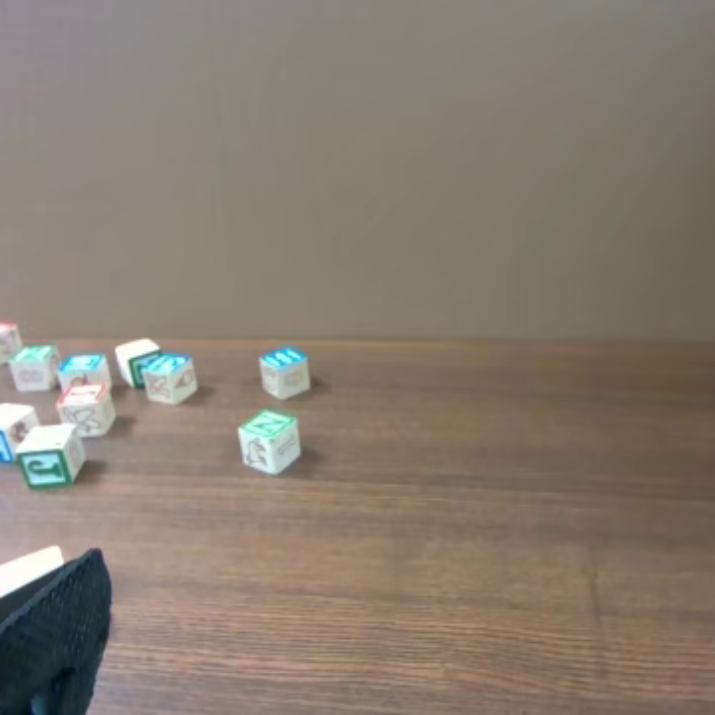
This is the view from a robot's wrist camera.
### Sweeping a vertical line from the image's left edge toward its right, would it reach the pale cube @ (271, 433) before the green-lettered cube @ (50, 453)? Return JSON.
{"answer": "no"}

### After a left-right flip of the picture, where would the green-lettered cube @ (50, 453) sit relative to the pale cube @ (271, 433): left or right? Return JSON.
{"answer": "right"}

